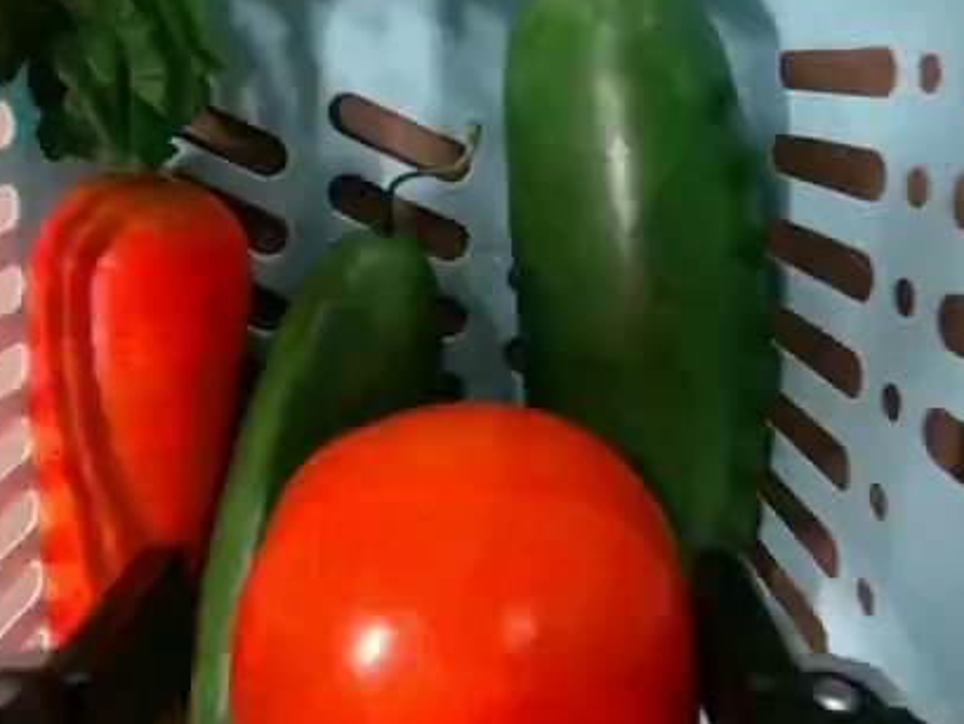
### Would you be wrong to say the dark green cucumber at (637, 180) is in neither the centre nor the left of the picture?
no

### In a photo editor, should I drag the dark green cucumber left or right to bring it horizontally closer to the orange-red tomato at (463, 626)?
left

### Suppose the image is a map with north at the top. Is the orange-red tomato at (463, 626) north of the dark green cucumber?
no

